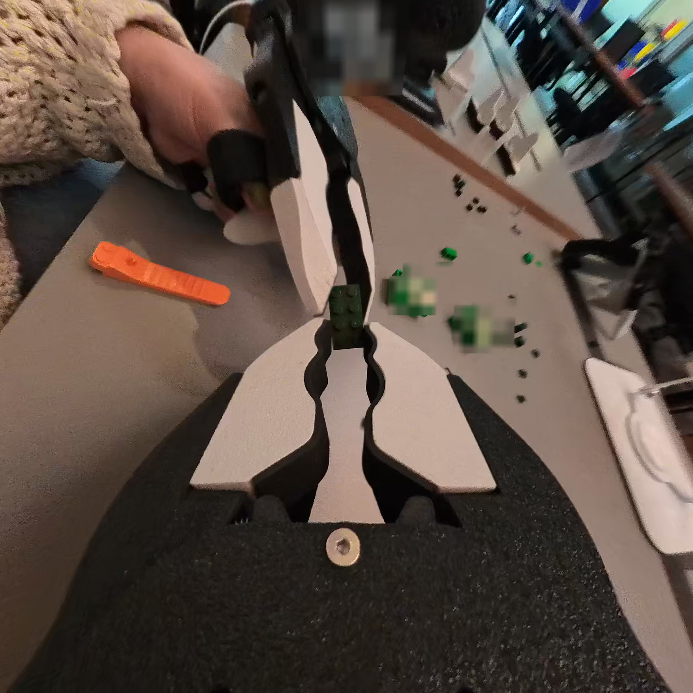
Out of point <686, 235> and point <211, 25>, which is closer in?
Point <211, 25>

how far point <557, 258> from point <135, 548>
About 64.3 centimeters

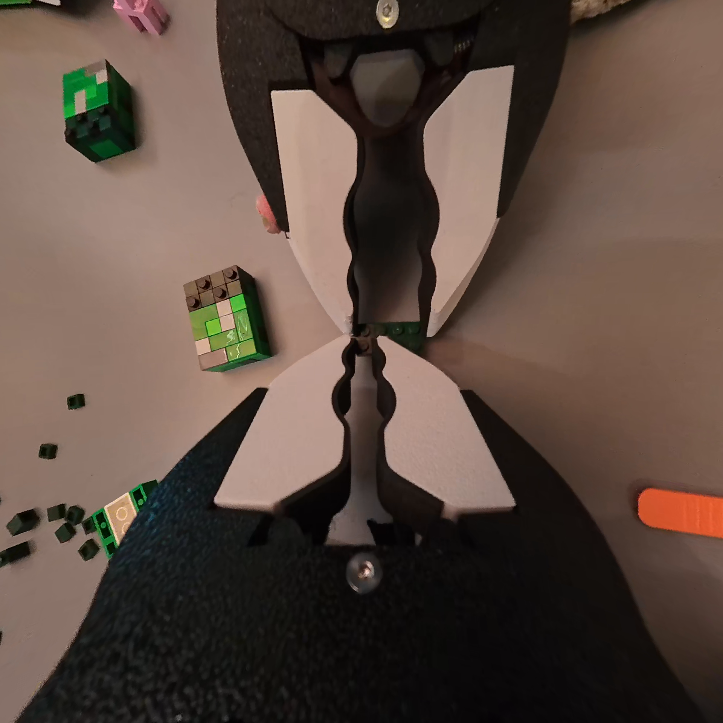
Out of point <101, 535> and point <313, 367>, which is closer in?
Point <313, 367>

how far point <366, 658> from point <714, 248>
About 20.7 centimeters

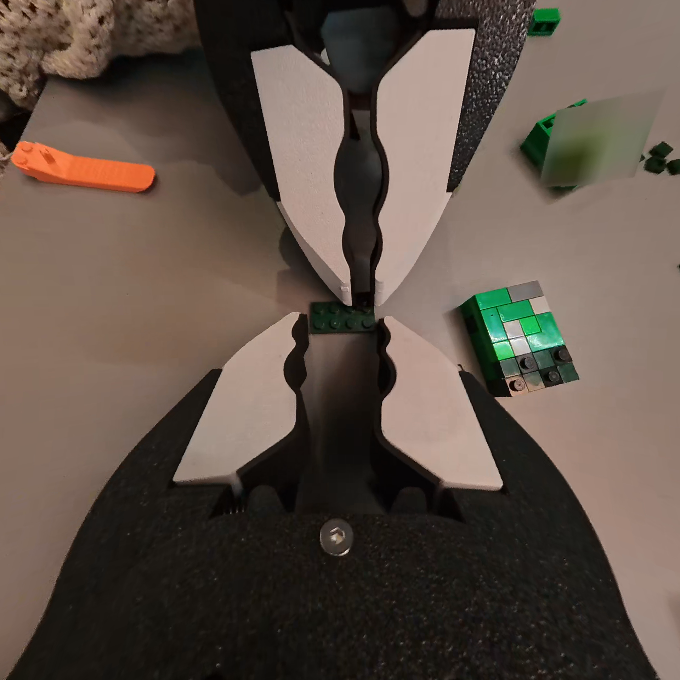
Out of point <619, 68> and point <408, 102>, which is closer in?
Point <408, 102>

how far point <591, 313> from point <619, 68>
About 16.9 centimeters

